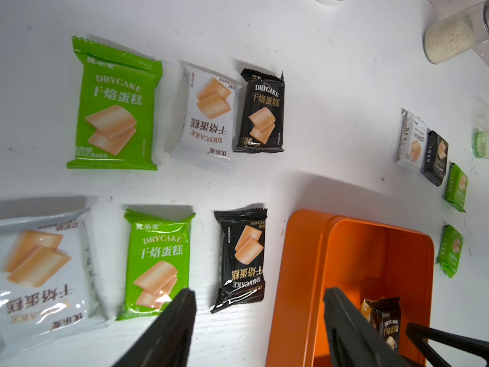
> Is the black table packet @ x=240, y=257 within a radius of 20 centimetres around the gripper fingertips? Yes or no?
yes
> Does the TCP fall short of the green packet @ x=450, y=251 after 14 centimetres along its heading? Yes or no?
yes
> how much do we shift the wrist sideways to center the fingers on the green packet @ x=450, y=251
No need to be exact. Use a full sentence.
I need to move sideways to line up with the green packet @ x=450, y=251, and the move is 34 centimetres to the right.
